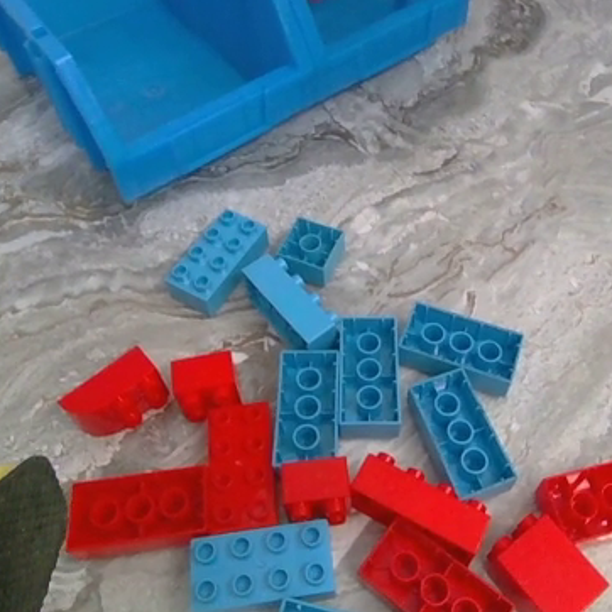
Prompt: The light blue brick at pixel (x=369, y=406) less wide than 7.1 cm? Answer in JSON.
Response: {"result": true}

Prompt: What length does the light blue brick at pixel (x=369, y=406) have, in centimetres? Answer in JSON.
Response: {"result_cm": 6.6}

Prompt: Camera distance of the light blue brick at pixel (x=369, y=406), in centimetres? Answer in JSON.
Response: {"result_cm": 34.0}

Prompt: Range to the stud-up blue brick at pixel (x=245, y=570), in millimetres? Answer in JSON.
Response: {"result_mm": 297}

